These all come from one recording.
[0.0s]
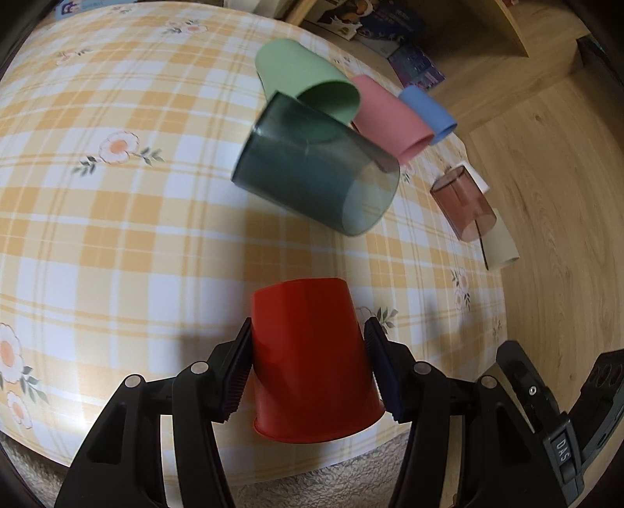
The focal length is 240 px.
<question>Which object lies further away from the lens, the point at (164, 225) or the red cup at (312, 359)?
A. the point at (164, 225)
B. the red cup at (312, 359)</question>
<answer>A</answer>
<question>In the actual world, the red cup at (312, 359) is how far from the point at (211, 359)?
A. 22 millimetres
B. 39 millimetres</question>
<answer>B</answer>
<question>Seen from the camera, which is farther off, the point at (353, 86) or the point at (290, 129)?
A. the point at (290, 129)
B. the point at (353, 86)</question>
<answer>B</answer>
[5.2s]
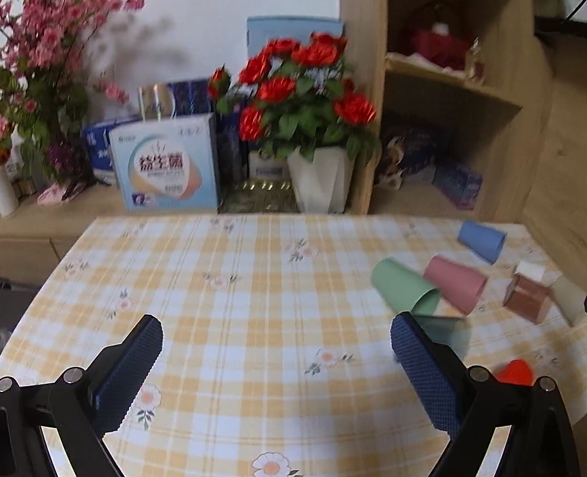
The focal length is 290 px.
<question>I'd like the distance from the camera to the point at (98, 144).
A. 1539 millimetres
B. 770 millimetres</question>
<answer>B</answer>
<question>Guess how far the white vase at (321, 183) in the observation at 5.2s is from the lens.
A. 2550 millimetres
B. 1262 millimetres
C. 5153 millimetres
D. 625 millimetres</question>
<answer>D</answer>
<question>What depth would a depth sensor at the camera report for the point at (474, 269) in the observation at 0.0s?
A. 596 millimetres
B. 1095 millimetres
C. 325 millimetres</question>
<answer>C</answer>
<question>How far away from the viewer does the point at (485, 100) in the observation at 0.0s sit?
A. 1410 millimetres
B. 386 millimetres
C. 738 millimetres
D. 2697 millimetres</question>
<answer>B</answer>
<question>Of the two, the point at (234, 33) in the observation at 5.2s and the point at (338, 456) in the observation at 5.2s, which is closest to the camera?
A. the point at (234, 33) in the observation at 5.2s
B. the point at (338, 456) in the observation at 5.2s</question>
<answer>B</answer>
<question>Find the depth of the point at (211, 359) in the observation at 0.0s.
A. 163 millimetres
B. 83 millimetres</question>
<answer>B</answer>
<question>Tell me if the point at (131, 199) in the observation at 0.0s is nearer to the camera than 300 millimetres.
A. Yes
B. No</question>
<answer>A</answer>
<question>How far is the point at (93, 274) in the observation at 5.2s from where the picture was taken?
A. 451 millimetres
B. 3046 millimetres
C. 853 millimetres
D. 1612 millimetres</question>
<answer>A</answer>
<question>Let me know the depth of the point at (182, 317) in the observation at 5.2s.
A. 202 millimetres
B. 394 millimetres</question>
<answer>B</answer>
